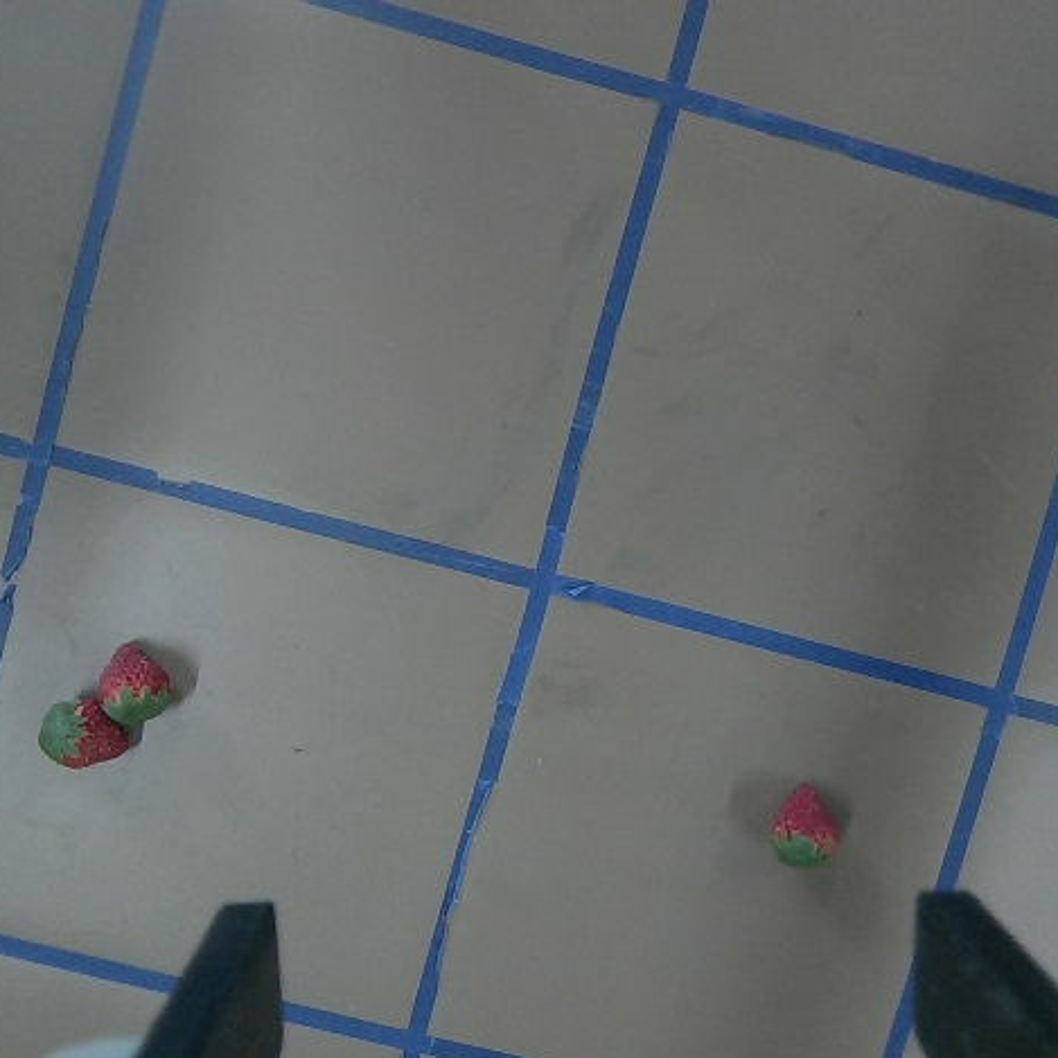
19 millimetres of clearance, enough for the strawberries?
=> no
